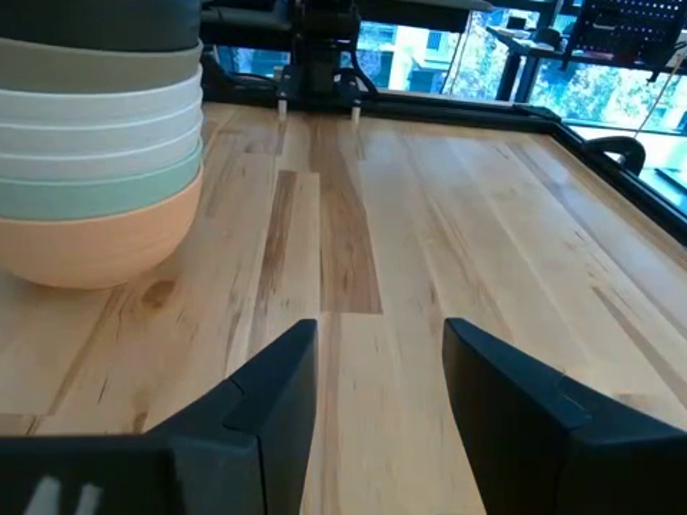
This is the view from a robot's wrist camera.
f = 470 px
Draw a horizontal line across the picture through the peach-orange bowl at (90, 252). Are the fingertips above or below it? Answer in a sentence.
The fingertips appear below the peach-orange bowl at (90, 252) in the picture.

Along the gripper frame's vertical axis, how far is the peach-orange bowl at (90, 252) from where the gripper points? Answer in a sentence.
Shift 3 cm down.

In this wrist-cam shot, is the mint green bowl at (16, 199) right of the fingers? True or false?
false

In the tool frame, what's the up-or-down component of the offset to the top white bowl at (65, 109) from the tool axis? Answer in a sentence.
Jog 4 cm up.

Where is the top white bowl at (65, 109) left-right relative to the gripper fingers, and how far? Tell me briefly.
Close to 14 cm to the left.

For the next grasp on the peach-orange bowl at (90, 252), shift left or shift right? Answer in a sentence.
The answer is left.

